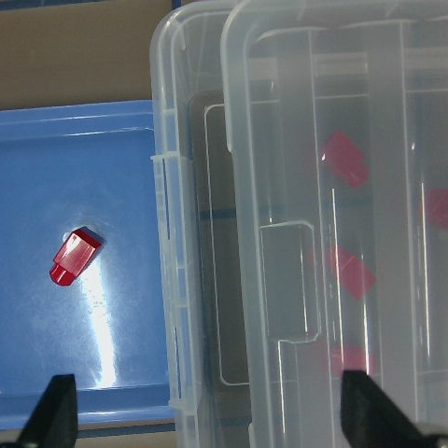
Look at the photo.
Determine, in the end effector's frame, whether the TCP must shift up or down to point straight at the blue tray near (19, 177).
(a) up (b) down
(a) up
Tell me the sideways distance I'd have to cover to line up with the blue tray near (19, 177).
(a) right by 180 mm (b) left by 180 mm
(b) left by 180 mm
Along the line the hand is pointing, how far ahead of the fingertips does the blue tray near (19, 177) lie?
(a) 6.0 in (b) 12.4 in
(b) 12.4 in
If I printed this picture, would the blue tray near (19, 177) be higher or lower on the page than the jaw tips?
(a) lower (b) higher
(b) higher
